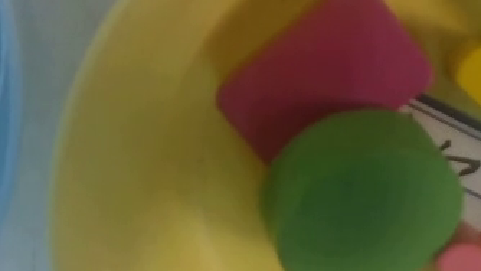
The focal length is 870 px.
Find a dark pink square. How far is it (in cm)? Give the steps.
Pixel: (318, 67)
Endpoints: (248, 143), (400, 21)
Size in pixels = sqrt((400 - 248)**2 + (143 - 21)**2) = 195 px
True size ~ 3.3 cm
Depth = focal length * true size / size in pixels = 870 * 3.3 / 195 = 14.7 cm
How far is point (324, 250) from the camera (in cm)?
14.6
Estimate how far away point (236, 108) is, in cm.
15.2
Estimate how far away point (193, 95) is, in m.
0.160
